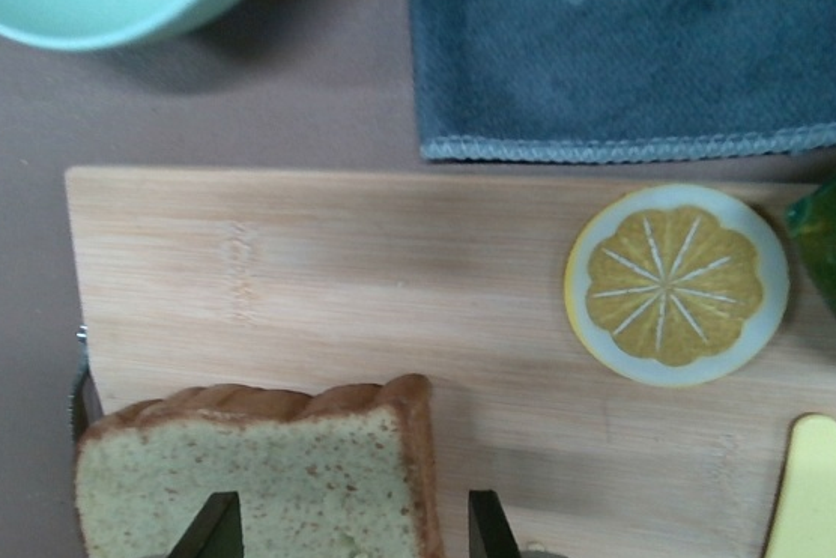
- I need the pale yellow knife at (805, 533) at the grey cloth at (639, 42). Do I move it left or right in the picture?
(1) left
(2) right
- 1
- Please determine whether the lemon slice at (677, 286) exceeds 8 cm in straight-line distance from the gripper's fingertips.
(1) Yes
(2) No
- 1
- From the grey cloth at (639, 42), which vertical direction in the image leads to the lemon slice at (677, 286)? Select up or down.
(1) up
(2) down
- 2
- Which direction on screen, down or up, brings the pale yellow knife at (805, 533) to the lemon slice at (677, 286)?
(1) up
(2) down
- 1
